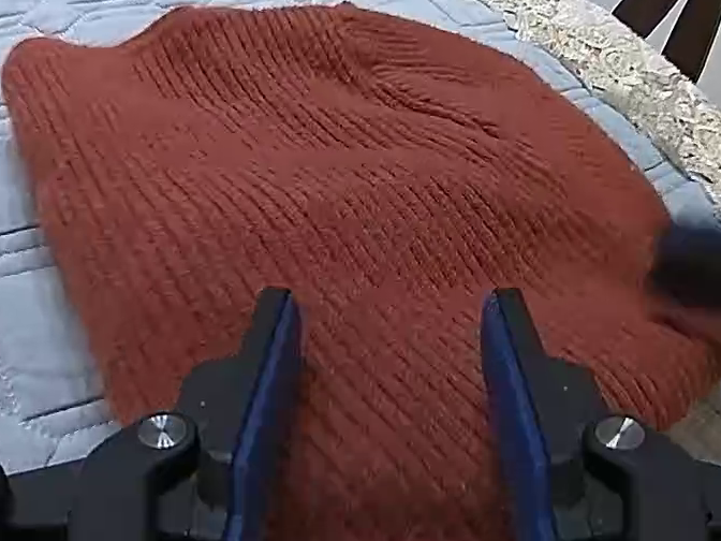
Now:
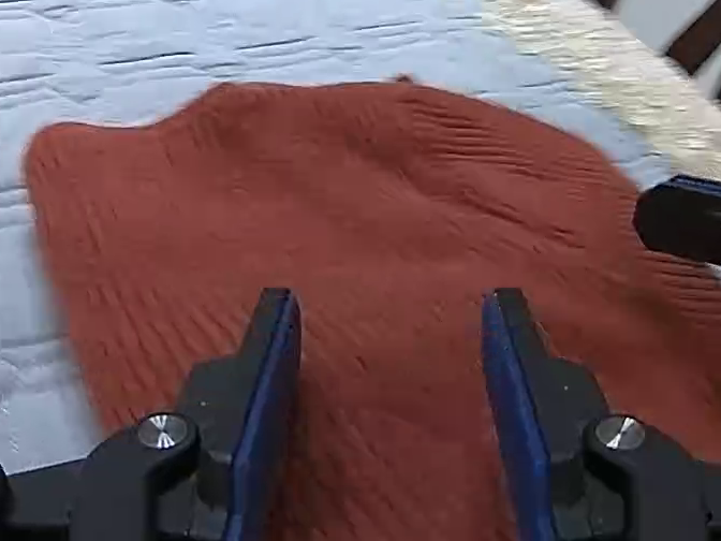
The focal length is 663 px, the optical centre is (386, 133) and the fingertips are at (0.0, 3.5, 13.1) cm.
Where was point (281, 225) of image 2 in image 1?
[240, 124]
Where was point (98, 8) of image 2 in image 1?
out of view
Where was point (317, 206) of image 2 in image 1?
[271, 107]
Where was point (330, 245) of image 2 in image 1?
[287, 139]
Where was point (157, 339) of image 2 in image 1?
[125, 225]
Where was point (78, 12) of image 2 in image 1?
out of view
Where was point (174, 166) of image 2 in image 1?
[139, 78]
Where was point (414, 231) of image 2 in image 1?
[362, 126]
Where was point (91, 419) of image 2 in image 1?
[63, 301]
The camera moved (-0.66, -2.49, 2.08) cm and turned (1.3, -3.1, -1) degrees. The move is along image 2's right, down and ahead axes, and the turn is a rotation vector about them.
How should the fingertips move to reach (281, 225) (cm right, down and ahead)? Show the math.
In image 1: (240, 124)
Lens distortion: small
Without the rotation = (240, 124) rotated by (-1.3, 3.1, 1) degrees = (277, 137)
Parallax in y = 137 - 225 = -88 px
Pixels from centre = 137 - 133 = 4 px
Depth = (focal length * move down - pixels from centre * move ahead) / parallax = (663 * (-2.49) - 4 * 2.08) / (-88) = (-1650.87 - 8.32) / (-88) = -1659.19 / (-88) = 18.9 cm
Right of the camera = (x - centre x) * depth / focal length = (281 - 386) * 18.9 / 663 = -3.0 cm
Down from the camera = (y - centre y) * depth / focal length = (225 - 133) * 18.9 / 663 = 2.6 cm
From the fingertips = (right, down, depth) - fingertips = (-3.0, 2.6, 18.9) - (0.0, 3.5, 13.1) = (-3.0, -0.9, 5.8) cm
Would closing now pinch that exact spot? no
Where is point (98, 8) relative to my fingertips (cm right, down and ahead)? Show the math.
In image 1: out of view, so can't triangulate
Depth by eye: about 28.3 cm
Right of the camera: about -13.4 cm
Down from the camera: about -5.8 cm
From the fingertips = (right, down, depth) - fingertips = (-13.4, -5.8, 28.3) - (0.0, 3.5, 13.1) = (-13.4, -9.3, 15.2) cm
Would closing now pinch that exact spot? no
